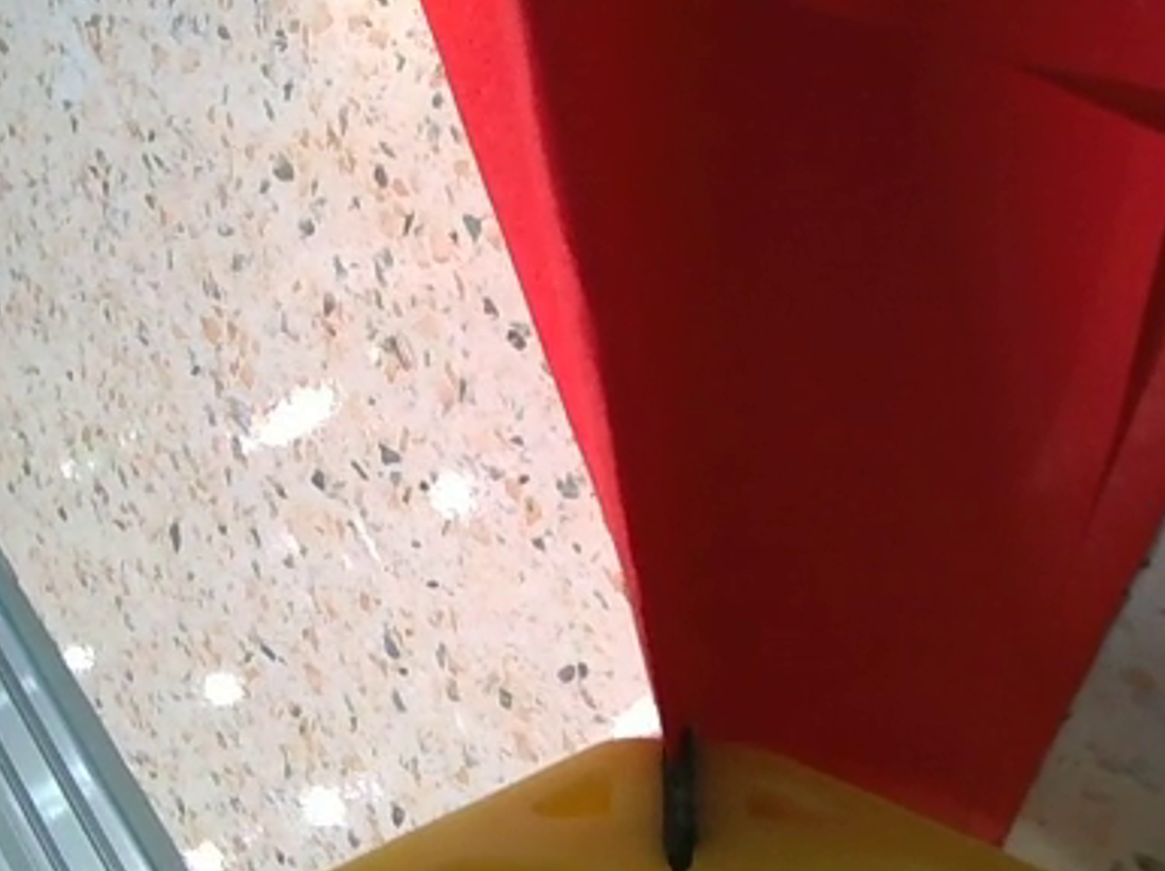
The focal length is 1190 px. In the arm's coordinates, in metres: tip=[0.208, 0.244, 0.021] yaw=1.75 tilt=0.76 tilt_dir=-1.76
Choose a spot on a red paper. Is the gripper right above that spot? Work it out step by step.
Red paper: at (906, 83)
Spot straight below the gripper: (772, 748)
Offset right in the picture ≈ 0.010 m
Offset up in the picture ≈ 0.055 m
Picture right, in the arm's axes = (cos(yaw), sin(yaw)) = (cos(1.75), sin(1.75)) = (-0.178, 0.984)
Picture up, in the arm's axes = (-sin(yaw), cos(yaw)) = (-0.984, -0.178)
Move = offset right × picture right + offset up × picture up = 0.010 × (-0.178, 0.984) + 0.055 × (-0.984, -0.178) = (-0.056, 0.000) m
Goal = tip + move = (0.208, 0.244) + (-0.056, 0.000) = (0.152, 0.244) m
Length of the move = √((-0.056)² + 0.000²) = 0.056 m
Lined up (within 0.02 m)? 0.056 ≥ 0.02, so no
